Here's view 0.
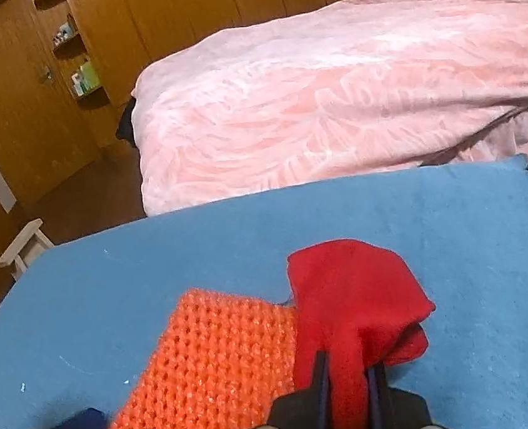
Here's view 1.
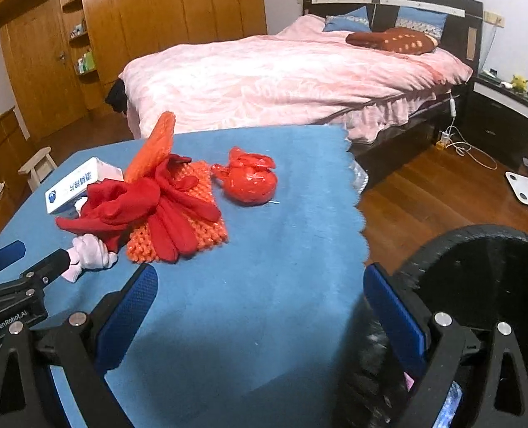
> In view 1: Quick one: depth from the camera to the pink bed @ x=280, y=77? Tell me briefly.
0.641 m or so.
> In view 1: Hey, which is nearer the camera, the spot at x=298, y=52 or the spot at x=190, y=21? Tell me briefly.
The closer one is the spot at x=298, y=52.
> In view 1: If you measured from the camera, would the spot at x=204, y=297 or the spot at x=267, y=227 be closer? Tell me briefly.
I'd say the spot at x=204, y=297.
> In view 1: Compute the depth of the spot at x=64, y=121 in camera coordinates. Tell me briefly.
Maybe 2.450 m.
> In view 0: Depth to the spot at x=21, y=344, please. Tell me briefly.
It's roughly 0.317 m from the lens.
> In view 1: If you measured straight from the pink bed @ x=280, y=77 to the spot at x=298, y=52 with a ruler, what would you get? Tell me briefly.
I get 0.505 m.
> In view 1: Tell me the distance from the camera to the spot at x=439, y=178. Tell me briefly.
The camera is 1.036 m from the spot at x=439, y=178.
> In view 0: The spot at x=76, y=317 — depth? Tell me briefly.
0.308 m, roughly.
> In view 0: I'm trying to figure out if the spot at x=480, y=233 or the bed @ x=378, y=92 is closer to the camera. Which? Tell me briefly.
Should be the spot at x=480, y=233.
